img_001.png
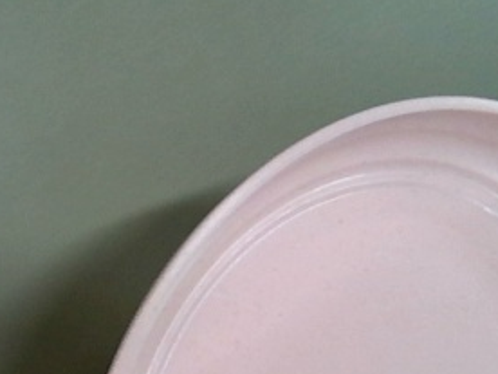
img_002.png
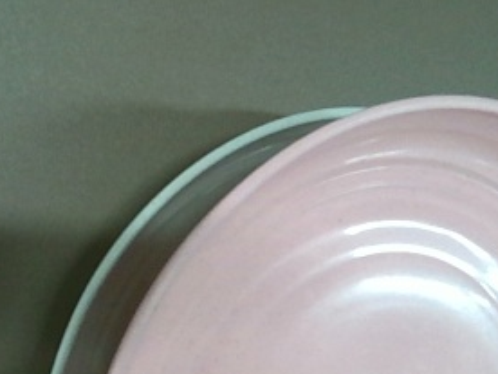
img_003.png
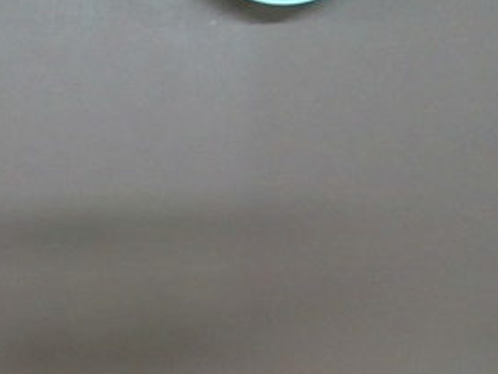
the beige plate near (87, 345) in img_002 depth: 176 mm
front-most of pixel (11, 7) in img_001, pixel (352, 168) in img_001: pixel (352, 168) in img_001
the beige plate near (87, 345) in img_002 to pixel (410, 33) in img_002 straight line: 158 mm
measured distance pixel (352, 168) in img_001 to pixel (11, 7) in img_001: 118 mm
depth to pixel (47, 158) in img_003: 510 mm
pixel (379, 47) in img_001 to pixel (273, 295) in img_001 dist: 166 mm
